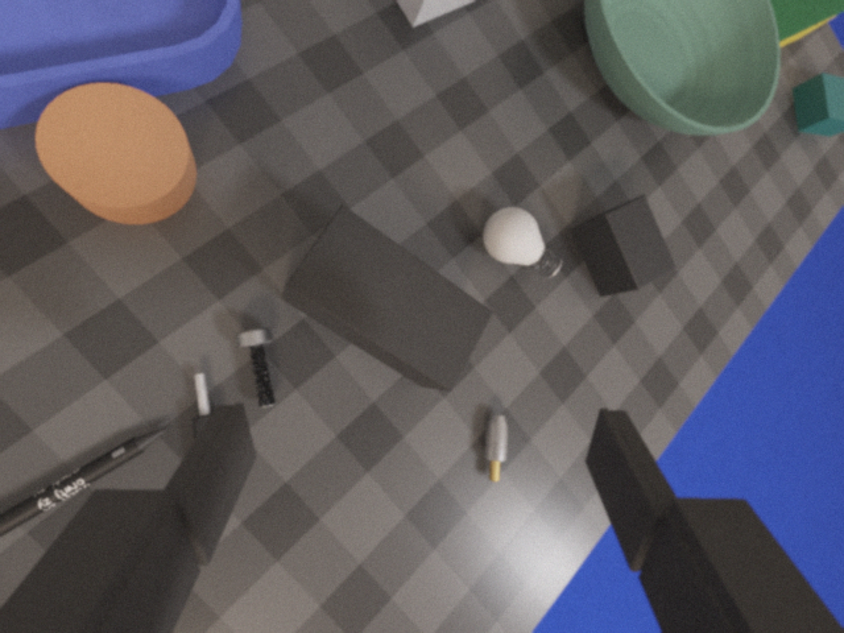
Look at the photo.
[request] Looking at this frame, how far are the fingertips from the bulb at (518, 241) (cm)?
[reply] 12.6 centimetres
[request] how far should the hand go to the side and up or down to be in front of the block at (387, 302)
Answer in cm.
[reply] Left by 1.5 centimetres, then up by 0.9 centimetres
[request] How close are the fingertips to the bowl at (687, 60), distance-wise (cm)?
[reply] 34.2 centimetres
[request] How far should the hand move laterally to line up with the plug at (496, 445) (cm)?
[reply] Right by 3.8 centimetres
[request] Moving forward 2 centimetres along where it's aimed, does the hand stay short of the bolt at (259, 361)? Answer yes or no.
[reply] Yes
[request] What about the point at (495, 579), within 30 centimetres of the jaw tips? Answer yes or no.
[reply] Yes
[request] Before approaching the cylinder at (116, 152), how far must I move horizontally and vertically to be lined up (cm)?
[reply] Left by 11.7 centimetres, then up by 6.5 centimetres
